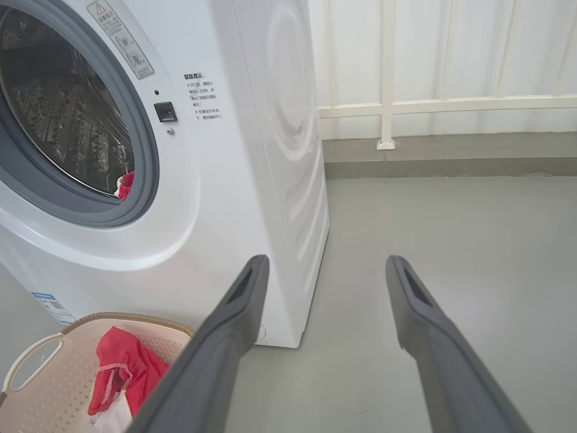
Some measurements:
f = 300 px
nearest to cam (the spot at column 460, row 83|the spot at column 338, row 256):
The spot at column 338, row 256
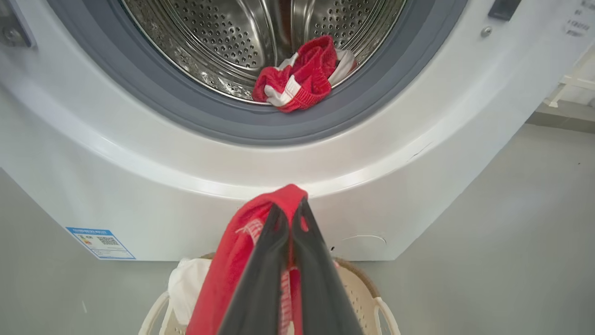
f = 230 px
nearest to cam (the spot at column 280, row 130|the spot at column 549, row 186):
The spot at column 280, row 130
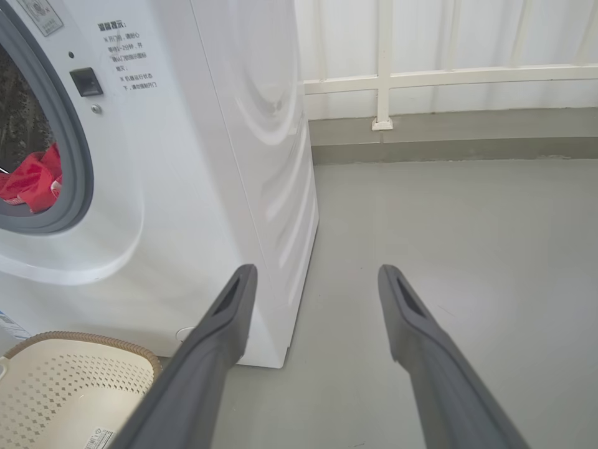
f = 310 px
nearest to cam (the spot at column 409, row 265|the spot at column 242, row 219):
The spot at column 242, row 219
